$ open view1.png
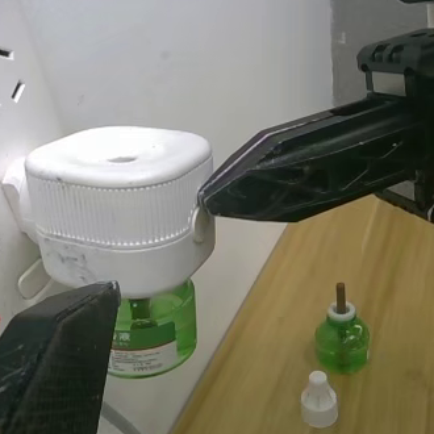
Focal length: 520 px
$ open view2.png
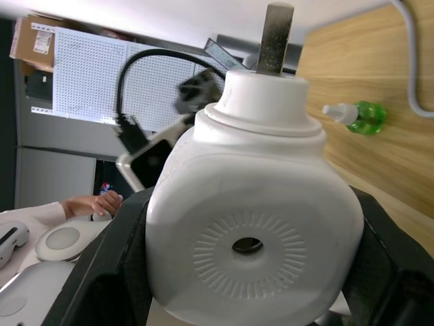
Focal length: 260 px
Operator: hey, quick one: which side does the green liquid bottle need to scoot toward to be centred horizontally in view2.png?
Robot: Left
